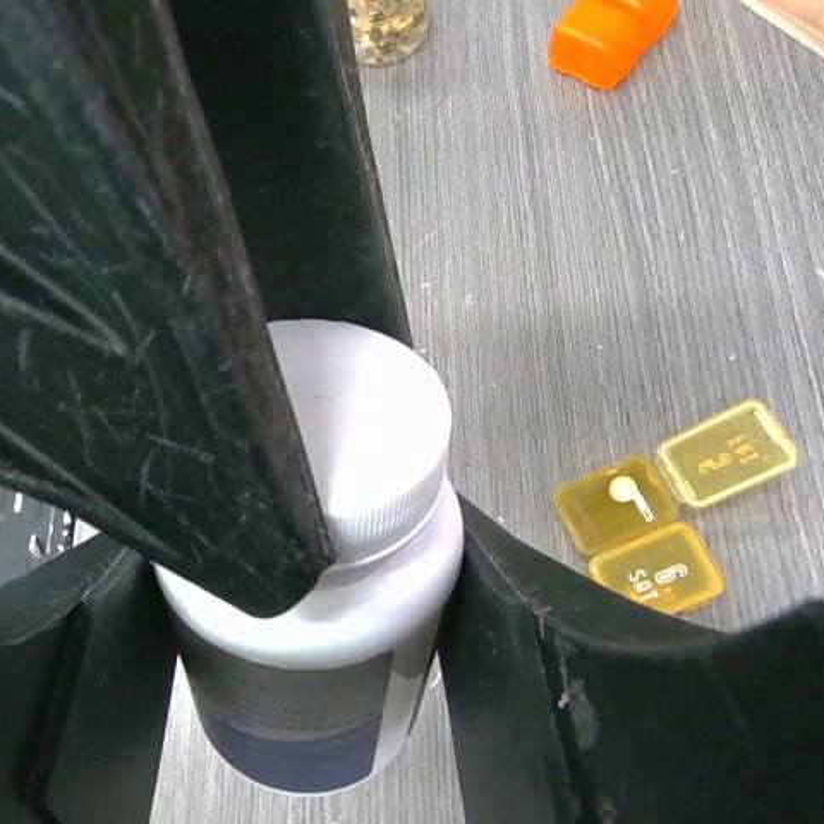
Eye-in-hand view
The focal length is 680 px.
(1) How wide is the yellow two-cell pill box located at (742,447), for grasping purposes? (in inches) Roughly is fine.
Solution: roughly 1 inch
